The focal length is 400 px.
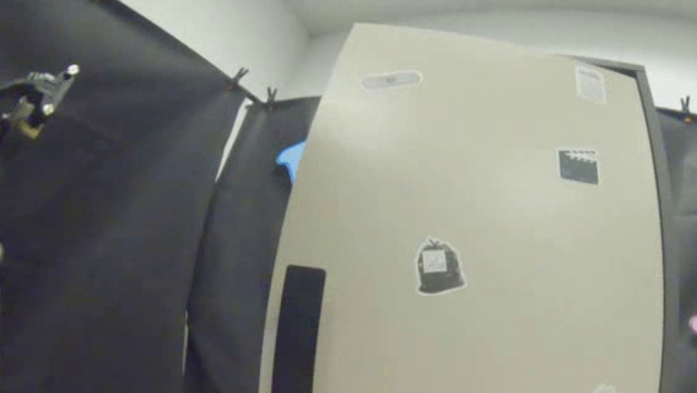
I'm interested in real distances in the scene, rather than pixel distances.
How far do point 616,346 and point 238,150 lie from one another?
3.962ft

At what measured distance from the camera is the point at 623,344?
8.61 inches

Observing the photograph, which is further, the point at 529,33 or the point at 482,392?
the point at 529,33

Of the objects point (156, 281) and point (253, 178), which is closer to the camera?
point (156, 281)

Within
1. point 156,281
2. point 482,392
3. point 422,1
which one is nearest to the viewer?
point 482,392

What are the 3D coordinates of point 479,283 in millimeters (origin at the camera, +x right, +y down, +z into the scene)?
(95, 71, 268)

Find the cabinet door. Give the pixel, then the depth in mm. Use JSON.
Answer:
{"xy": [469, 342], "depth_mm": 251}

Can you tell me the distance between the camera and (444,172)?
1.023ft

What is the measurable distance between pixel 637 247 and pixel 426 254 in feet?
0.58

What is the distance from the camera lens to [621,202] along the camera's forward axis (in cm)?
27.3

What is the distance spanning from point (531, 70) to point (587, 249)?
220 millimetres

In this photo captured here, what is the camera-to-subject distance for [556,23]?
185.1cm

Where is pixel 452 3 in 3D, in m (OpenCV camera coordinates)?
(0.528, -1.430, 2.163)

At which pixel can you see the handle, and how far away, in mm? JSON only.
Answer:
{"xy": [297, 335], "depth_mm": 269}

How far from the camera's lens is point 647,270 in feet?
0.79

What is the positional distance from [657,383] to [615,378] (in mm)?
39

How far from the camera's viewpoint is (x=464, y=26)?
82.75 inches

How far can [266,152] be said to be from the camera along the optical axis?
121.0 centimetres

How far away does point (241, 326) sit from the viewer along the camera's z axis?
0.91m
